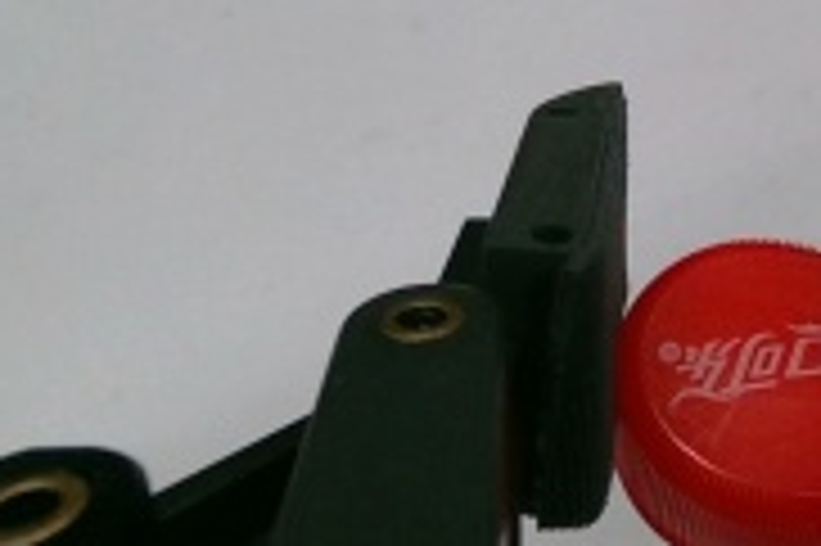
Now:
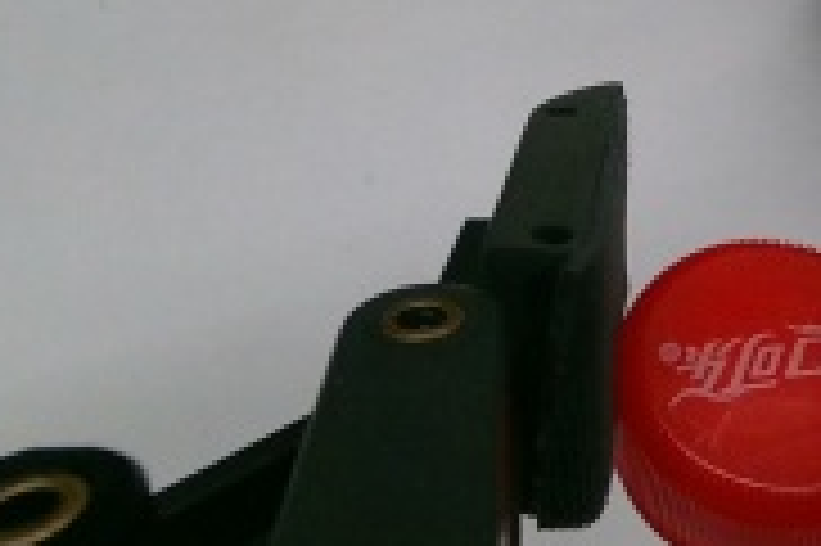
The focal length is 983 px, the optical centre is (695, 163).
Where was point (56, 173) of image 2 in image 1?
out of view
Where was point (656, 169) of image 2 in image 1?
hidden
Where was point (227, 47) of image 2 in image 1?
out of view
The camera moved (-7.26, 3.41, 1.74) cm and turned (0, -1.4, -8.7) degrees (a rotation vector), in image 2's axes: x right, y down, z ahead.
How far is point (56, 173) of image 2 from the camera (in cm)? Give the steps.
In image 1: out of view, so can't triangulate
Depth by eye: about 22.1 cm
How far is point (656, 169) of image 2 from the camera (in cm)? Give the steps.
In image 1: hidden, so can't triangulate
Depth by eye: about 26.3 cm
